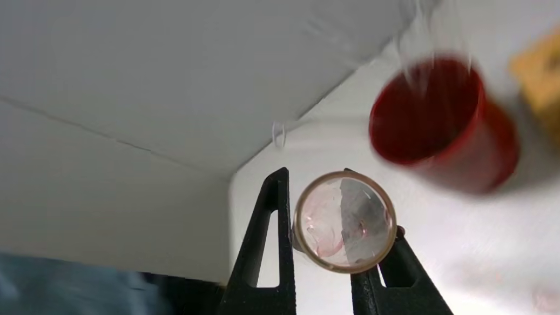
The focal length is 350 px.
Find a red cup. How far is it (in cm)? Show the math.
Position in the image: (441, 130)
Opposite edges: (382, 90), (518, 156)
Span in the image = √((518 − 382)² + (156 − 90)²) = 151 px
Actual span ≈ 11.0 cm
Distance = focal length × actual span / span in the image = 350 × 11.0 / 151 = 25.5 cm
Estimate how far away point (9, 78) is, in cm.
39.4
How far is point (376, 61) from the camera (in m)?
0.408
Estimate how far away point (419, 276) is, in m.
0.084
